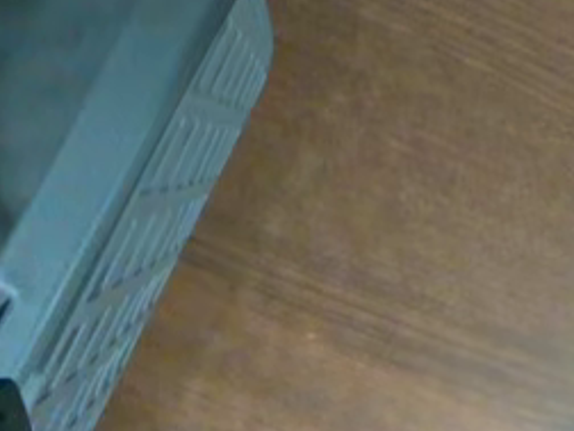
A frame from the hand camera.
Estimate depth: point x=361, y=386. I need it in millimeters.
Approximately 425 mm.

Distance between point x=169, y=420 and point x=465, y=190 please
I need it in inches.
Approximately 8.3 in.

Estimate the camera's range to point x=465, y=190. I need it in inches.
Approximately 16.2 in.

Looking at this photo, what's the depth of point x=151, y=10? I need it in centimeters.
Approximately 14.4 cm.

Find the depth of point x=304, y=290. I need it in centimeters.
Approximately 42.7 cm.

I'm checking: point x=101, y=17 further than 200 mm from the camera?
Yes.

